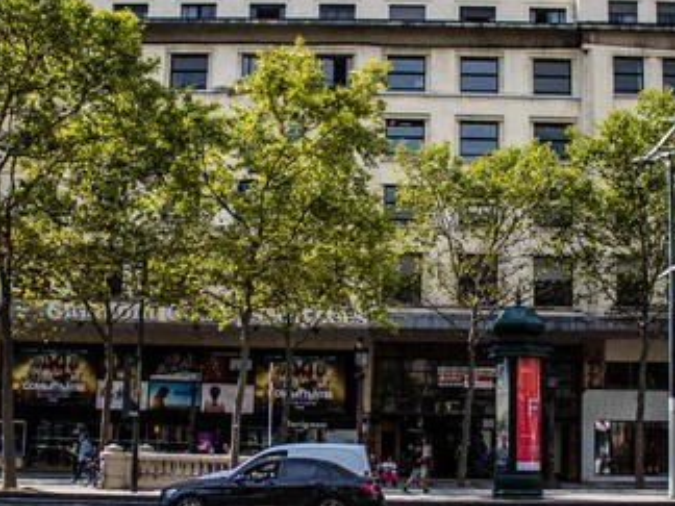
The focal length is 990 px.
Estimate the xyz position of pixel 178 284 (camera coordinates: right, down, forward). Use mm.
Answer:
(-4747, 942, 29669)

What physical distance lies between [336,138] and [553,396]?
51.2ft

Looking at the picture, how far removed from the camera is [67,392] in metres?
38.7

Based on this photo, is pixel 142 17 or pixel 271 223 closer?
pixel 271 223

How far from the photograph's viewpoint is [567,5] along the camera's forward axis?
44032 mm

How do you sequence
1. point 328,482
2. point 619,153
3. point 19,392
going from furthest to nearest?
point 19,392 > point 619,153 > point 328,482

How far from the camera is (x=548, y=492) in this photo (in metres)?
30.9

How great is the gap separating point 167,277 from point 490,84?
60.5 ft

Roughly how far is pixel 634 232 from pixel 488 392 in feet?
30.8

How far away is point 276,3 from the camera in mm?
44425

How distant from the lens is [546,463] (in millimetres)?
37245

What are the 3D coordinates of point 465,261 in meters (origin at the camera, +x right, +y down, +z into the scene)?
(4.30, 0.28, 33.15)

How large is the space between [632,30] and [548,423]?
54.5ft

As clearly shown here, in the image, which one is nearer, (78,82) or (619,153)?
(78,82)

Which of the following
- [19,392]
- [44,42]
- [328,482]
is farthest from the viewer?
[19,392]

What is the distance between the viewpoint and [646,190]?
108 feet

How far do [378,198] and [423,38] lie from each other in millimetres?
12479

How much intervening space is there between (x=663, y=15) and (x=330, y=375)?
69.9ft

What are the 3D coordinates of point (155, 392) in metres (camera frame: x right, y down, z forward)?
(-7.11, 5.46, 38.64)

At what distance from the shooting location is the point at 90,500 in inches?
978

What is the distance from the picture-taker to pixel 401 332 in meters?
37.7

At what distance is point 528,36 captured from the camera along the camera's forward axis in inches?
1632

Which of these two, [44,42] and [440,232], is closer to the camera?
[44,42]
